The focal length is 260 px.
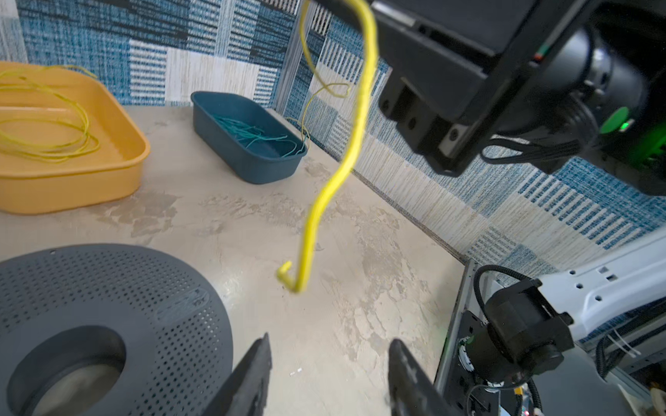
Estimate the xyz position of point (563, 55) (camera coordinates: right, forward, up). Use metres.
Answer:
(0.100, 0.112, 0.061)

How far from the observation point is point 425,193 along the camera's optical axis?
2.259ft

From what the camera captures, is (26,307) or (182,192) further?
(182,192)

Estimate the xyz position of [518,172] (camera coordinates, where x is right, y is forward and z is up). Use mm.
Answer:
(403, 566, 72)

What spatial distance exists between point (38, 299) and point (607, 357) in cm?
88.8

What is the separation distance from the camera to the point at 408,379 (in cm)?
7.7

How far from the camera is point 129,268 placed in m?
0.22

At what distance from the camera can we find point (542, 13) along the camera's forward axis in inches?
3.50

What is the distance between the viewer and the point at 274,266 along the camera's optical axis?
380 mm

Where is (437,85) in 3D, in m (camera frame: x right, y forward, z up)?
(0.042, 0.104, 0.046)

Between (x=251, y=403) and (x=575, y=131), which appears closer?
(x=251, y=403)

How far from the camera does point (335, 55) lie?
734mm

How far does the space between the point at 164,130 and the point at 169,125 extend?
2.7 cm

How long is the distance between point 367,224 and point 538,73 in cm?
47.6

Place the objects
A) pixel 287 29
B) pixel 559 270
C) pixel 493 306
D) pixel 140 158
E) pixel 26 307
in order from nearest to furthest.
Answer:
pixel 26 307
pixel 140 158
pixel 493 306
pixel 559 270
pixel 287 29

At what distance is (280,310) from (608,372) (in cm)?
68.1

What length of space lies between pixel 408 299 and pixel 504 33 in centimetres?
42.2

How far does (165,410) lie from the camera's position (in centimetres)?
17.0

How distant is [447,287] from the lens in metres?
0.53

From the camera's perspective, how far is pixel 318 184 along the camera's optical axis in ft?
2.00

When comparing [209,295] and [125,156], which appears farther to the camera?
[125,156]

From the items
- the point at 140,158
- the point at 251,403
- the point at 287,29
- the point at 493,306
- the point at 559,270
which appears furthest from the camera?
the point at 287,29
